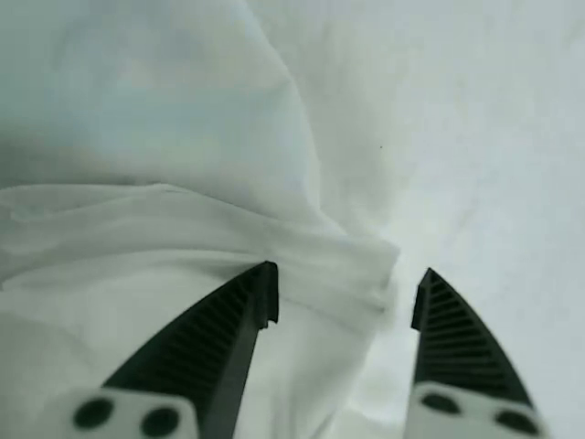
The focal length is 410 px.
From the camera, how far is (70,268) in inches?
5.66

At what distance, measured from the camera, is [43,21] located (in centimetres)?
11.9

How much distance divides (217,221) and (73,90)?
0.059 m

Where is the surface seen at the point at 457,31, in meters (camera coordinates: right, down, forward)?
(0.045, -0.054, 0.118)

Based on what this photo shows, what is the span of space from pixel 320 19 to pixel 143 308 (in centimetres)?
11.4

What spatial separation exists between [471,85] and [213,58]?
0.077 m

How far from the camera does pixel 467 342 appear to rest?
0.093m

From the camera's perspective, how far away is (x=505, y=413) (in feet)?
0.237

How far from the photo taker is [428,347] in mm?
92

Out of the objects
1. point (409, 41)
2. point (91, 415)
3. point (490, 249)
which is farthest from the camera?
point (490, 249)

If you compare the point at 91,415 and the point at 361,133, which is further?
the point at 361,133

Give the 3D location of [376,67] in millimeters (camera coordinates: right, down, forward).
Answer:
(22, -45, 122)

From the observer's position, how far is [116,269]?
0.473 feet

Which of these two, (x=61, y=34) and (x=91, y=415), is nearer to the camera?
(x=91, y=415)

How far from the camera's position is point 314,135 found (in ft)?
0.427

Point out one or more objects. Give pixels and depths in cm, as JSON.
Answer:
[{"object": "white shirt", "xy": [183, 229], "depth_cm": 13.8}]

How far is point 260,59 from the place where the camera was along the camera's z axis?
0.122 metres

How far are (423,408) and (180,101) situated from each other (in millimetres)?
106
